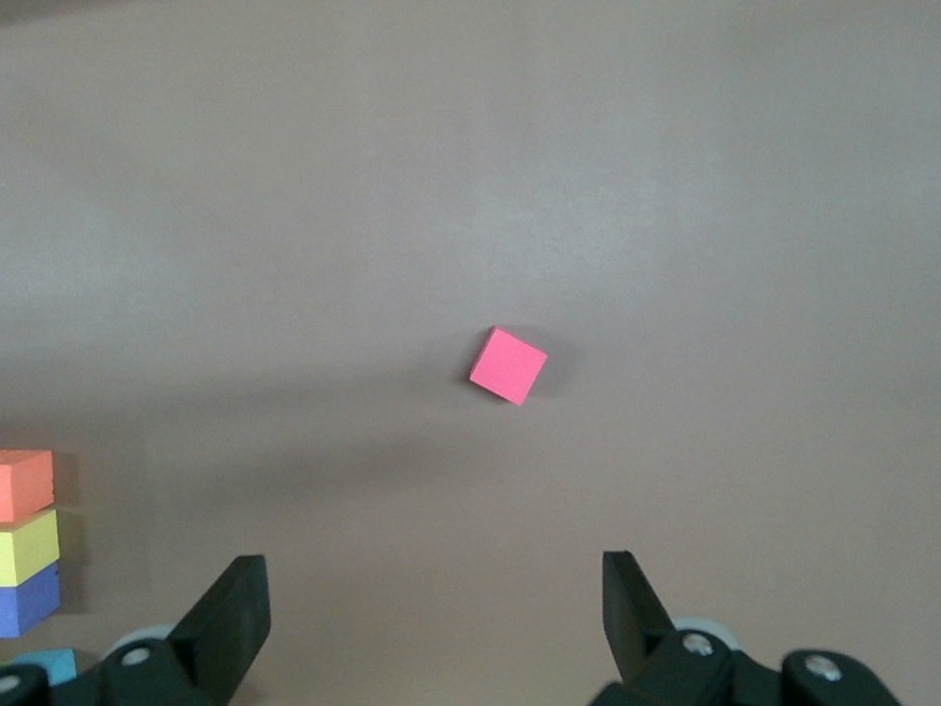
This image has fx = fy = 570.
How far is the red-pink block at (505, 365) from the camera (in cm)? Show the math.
Physical size ≈ 6.2 cm
Endpoints: (481, 352), (535, 381)
Size in pixels = √((535 - 481)² + (381 - 352)²) = 61 px
Distance from the camera = focal length · physical size / size in pixels = 570 · 6.2 / 61 = 57.9 cm
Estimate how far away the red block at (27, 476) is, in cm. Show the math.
Physical size ≈ 7.1 cm
Endpoints: (27, 450), (27, 516)
Size in pixels = 516 - 450 = 66 px
Distance from the camera = focal length · physical size / size in pixels = 570 · 7.1 / 66 = 61.3 cm
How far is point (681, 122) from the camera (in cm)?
61.3
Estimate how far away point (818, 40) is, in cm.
60.3
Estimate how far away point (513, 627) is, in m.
0.68
